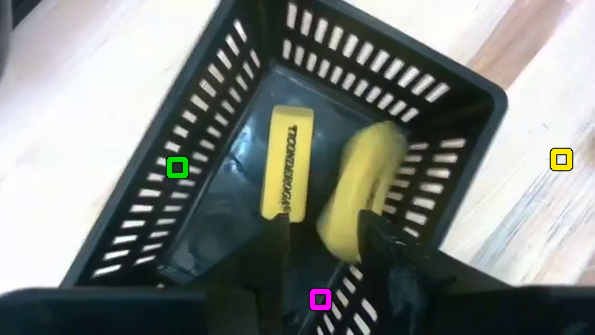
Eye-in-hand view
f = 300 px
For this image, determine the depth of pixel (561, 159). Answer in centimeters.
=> 16.7cm from the camera.
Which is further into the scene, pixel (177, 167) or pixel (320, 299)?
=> Pixel (320, 299) is deeper.
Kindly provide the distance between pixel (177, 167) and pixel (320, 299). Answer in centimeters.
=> Roughly 9.8cm.
